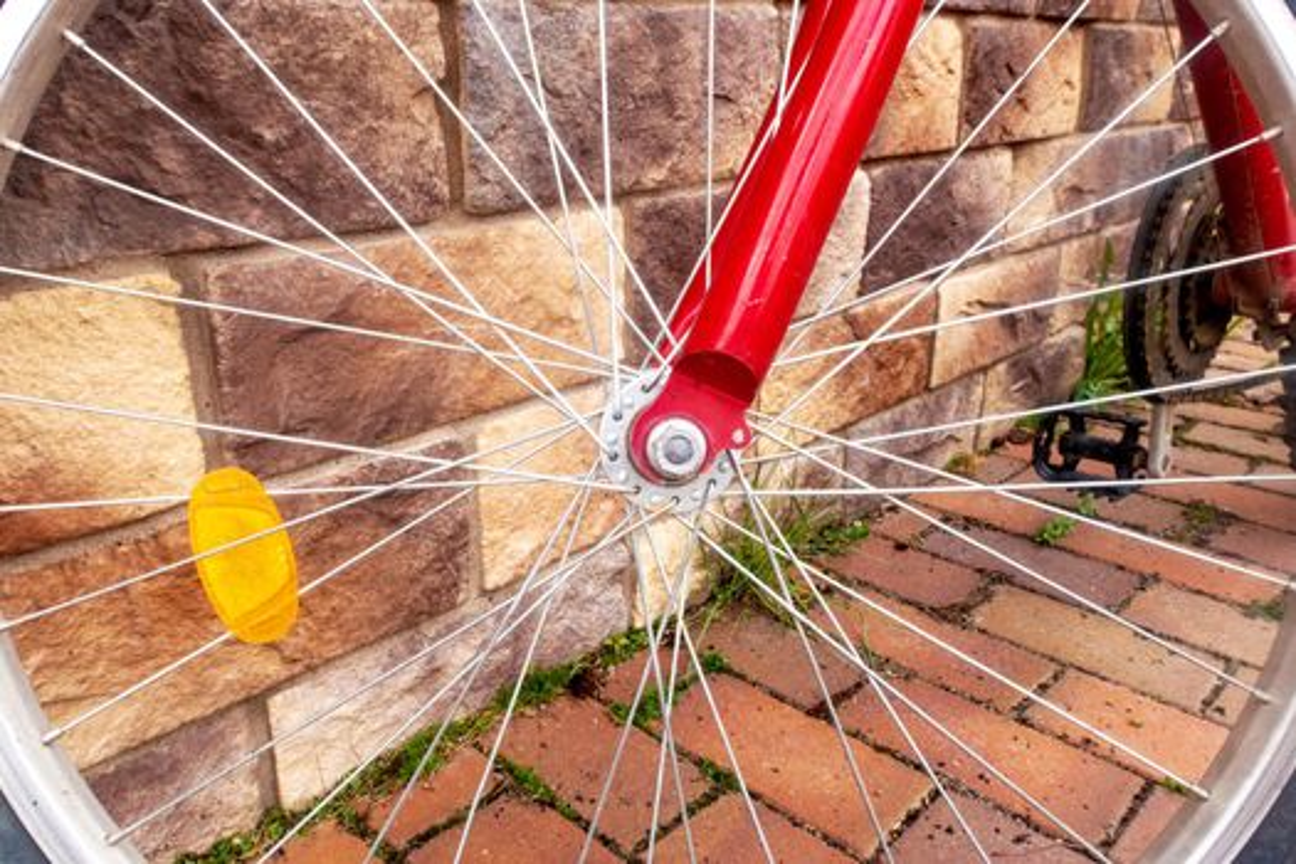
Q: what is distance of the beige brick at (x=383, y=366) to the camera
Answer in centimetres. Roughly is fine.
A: 86 cm
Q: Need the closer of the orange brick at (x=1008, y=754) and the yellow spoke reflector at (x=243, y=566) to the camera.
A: the yellow spoke reflector
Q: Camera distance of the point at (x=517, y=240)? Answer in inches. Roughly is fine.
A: 36 in
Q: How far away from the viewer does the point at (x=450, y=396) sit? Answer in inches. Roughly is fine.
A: 35 in
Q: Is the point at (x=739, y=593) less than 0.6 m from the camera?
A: no
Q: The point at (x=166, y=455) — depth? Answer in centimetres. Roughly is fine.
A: 79 cm
